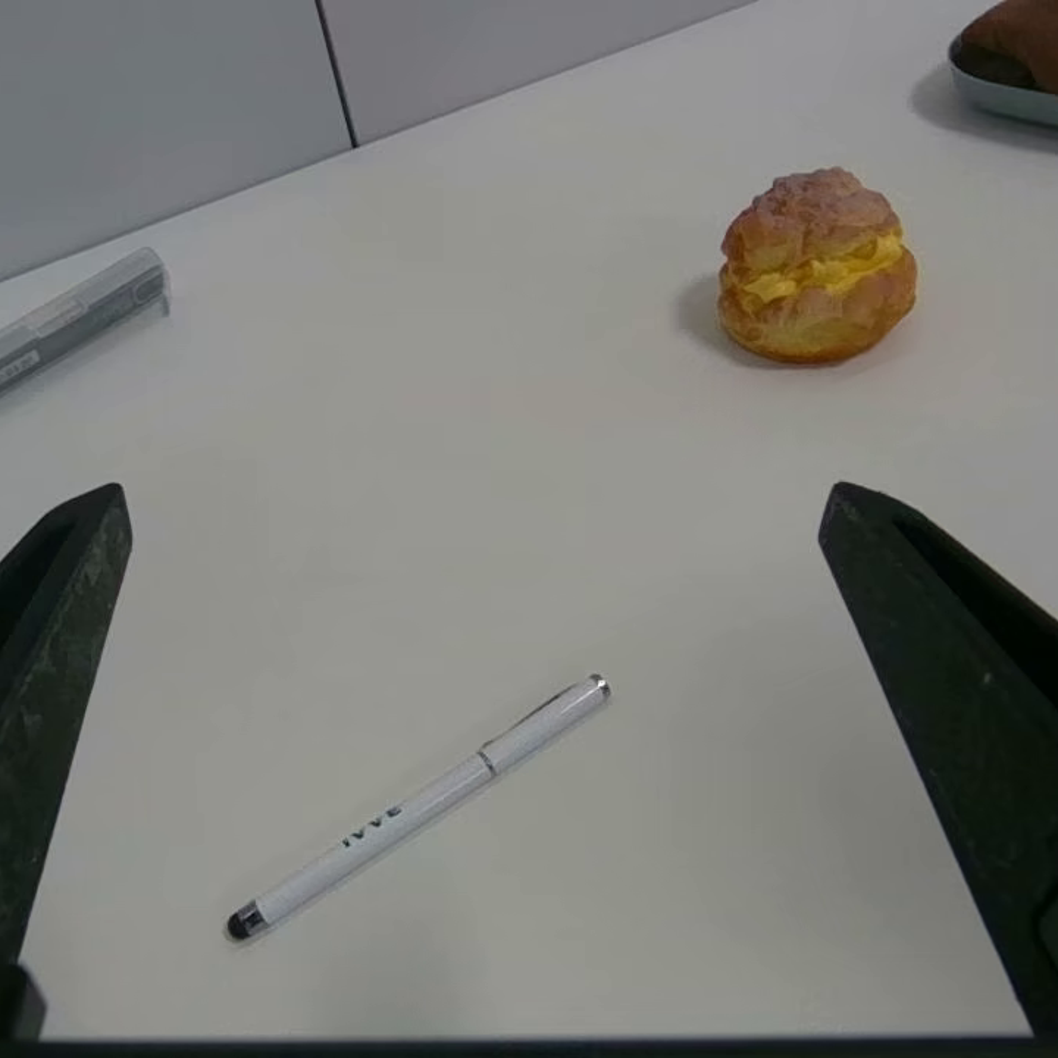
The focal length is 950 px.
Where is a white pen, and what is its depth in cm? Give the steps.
Pixel: (576, 703)
Opposite edges: (229, 936), (606, 682)
Apparent size = sqrt((606 - 229)^2 + (936 - 682)^2) = 455 px
Physical size: about 14.0 cm
Depth = focal length * physical size / apparent size = 950 * 14.0 / 455 = 29.2 cm
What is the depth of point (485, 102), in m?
0.615
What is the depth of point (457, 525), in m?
0.375
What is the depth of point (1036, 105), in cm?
44.3
